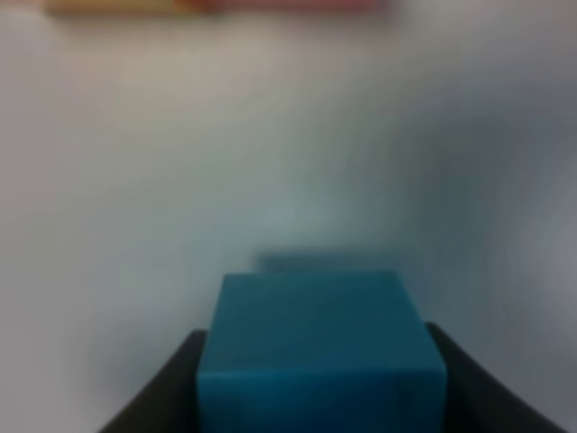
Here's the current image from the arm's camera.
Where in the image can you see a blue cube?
[320, 346]
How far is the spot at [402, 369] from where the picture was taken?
About 97 millimetres.
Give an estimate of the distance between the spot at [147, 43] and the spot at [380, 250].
Straight line: 80 millimetres.
